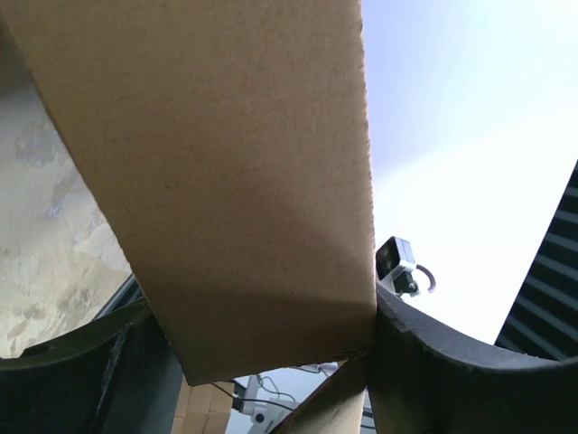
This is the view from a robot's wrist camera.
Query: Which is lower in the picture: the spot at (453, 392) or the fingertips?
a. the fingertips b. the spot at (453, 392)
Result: b
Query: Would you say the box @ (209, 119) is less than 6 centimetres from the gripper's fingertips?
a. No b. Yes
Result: a
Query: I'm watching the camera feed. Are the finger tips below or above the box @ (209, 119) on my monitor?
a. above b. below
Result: b
